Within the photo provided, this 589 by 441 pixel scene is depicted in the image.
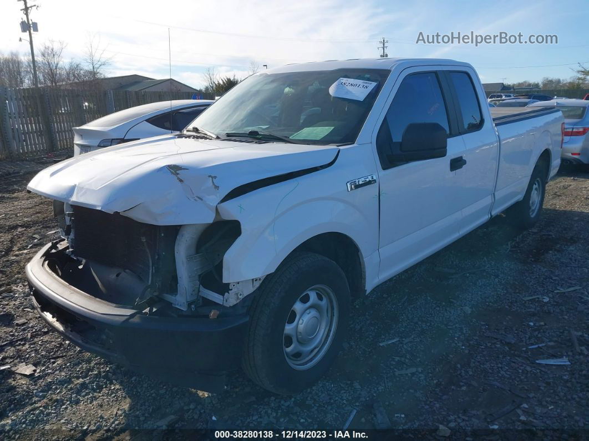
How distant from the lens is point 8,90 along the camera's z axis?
1280cm

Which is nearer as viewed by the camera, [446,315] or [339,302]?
[339,302]

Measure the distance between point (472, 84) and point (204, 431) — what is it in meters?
4.11

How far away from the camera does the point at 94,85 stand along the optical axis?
29.6m

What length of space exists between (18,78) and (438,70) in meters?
59.1

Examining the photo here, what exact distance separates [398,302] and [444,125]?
1656 mm

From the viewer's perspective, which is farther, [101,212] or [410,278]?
[410,278]

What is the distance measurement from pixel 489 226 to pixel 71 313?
557 centimetres

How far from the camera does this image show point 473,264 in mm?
4988

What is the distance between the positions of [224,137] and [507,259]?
11.8ft

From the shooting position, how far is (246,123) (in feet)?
11.7

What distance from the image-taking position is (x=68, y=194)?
243cm

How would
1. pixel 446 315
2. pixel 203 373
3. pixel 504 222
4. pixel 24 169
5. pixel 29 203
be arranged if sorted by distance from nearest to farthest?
pixel 203 373 < pixel 446 315 < pixel 504 222 < pixel 29 203 < pixel 24 169

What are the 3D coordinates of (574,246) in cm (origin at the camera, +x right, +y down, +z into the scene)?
(341, 31, 538)

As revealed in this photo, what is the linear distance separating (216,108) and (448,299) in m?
2.79

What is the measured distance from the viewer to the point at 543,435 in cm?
249

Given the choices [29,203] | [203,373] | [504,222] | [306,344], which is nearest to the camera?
[203,373]

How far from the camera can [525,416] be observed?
2629 millimetres

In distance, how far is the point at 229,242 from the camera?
241 cm

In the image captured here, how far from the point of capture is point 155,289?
2.36 metres

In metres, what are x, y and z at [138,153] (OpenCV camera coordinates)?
(-1.01, -0.43, 2.87)

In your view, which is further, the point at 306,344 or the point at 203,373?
the point at 306,344

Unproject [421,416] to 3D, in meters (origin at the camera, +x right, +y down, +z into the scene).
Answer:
(0.76, 1.17, 2.65)
